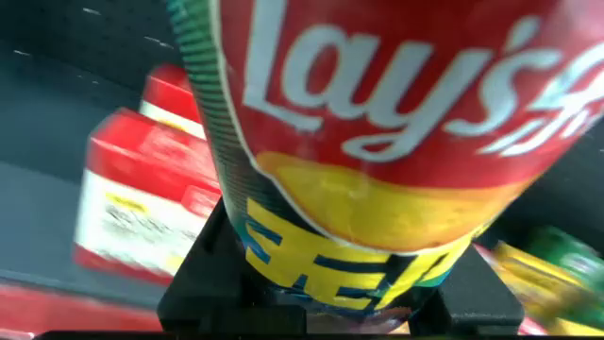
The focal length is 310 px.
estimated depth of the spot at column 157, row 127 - 0.24 meters.
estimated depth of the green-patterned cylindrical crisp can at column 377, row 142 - 0.04 meters.
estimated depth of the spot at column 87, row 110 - 0.44 meters.
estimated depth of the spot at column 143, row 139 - 0.23 meters.
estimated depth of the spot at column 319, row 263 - 0.06 meters.
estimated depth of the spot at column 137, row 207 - 0.24 meters.
